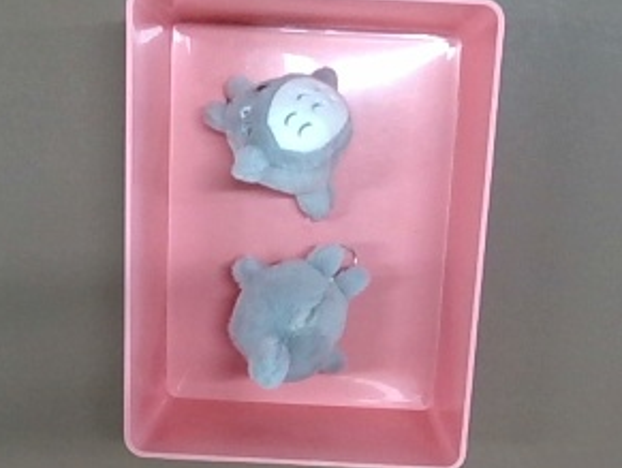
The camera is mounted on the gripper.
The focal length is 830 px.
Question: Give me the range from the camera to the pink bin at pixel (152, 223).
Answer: approximately 61.4cm

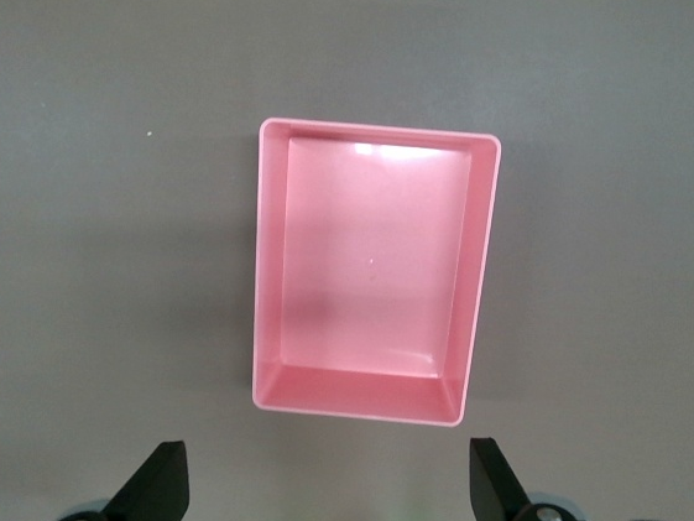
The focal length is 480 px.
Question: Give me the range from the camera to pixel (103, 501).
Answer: approximately 70.2cm

